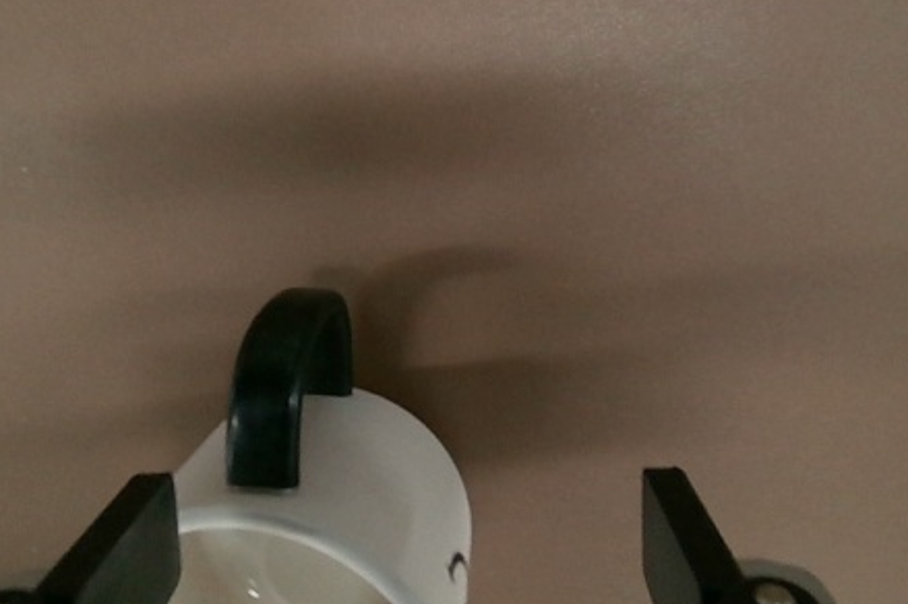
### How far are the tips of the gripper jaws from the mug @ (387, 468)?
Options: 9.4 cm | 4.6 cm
4.6 cm

